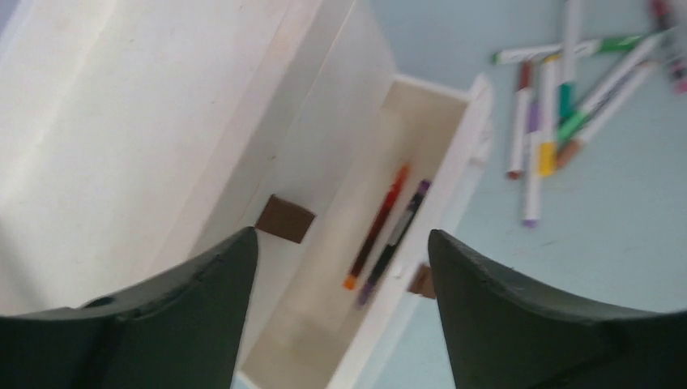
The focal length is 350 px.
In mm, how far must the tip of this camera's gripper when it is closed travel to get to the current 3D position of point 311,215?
60

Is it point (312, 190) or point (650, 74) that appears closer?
point (312, 190)

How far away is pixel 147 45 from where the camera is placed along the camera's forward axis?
218mm

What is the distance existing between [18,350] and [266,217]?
0.14 meters

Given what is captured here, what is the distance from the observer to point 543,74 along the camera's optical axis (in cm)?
34.5

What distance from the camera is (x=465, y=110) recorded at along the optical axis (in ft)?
0.72

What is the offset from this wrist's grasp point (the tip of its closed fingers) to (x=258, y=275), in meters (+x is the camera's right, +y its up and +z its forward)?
(-0.048, -0.028, 0.050)

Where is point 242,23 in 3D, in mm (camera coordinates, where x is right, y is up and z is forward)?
(-55, 93, 187)

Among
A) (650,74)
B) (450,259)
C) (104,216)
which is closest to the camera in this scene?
(450,259)

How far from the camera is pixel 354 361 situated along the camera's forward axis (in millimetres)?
211

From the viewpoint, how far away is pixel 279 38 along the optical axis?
162 millimetres

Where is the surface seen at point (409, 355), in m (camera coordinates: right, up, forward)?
(0.063, -0.157, 0.342)

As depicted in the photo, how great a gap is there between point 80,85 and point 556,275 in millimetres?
405

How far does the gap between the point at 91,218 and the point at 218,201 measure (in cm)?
10.1

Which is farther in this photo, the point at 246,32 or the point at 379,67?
the point at 379,67

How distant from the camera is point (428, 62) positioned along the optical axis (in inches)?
15.94

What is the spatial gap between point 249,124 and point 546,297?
131mm

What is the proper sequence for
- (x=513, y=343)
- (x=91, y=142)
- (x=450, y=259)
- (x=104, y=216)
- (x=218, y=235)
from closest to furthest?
(x=513, y=343) < (x=450, y=259) < (x=218, y=235) < (x=104, y=216) < (x=91, y=142)

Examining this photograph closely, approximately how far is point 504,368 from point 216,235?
0.428ft

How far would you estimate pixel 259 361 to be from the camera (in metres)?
0.28

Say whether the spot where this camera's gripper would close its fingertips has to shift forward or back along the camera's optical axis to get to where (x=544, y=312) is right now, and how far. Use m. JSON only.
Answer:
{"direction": "back", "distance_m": 0.086}

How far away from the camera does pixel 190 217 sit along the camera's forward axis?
0.16 meters

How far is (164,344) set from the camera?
74 mm

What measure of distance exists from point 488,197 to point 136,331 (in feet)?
1.10

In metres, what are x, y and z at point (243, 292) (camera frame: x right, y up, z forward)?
(-0.037, -0.036, 0.127)

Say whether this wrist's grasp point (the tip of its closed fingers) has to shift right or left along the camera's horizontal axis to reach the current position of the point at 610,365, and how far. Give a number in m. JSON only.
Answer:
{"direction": "right", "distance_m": 0.041}
